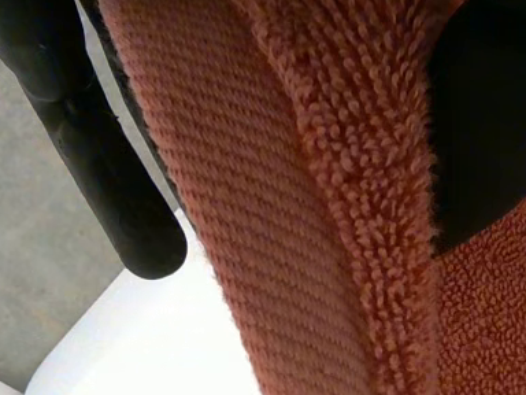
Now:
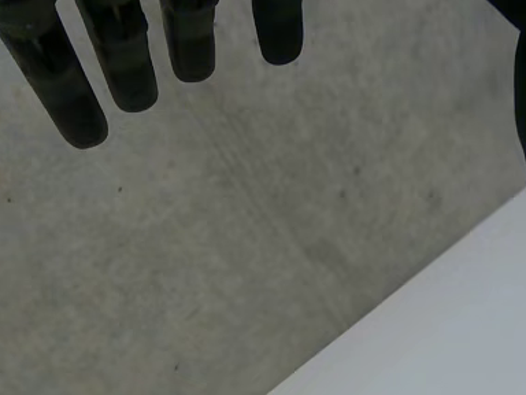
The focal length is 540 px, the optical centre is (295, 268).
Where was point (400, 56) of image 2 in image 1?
out of view
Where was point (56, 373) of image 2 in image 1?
[22, 140]
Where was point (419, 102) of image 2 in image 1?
out of view
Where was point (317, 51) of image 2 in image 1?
out of view
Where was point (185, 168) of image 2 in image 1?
out of view
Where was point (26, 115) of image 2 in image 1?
out of view
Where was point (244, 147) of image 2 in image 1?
out of view
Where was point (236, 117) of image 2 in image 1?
out of view
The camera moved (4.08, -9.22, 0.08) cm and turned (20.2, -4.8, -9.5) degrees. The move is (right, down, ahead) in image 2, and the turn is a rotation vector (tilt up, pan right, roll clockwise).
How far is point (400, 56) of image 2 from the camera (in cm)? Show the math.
Same point in image 1: out of view, so can't triangulate
Depth by eye ≈ 75.0 cm
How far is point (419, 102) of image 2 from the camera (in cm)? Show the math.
Same point in image 1: out of view, so can't triangulate
Depth by eye ≈ 76.1 cm
